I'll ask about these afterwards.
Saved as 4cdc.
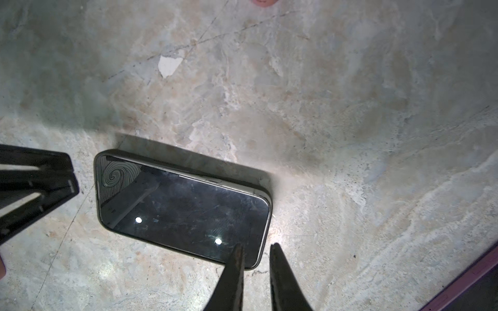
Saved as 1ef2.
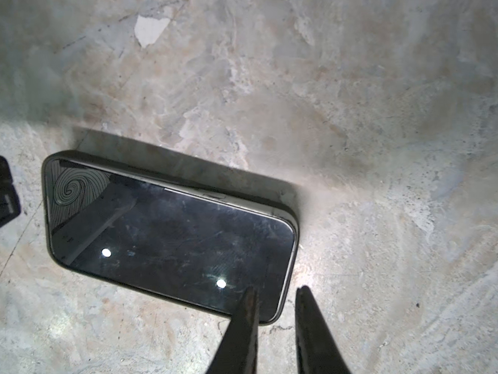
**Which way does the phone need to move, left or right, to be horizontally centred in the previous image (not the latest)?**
right

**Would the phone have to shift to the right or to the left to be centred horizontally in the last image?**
right

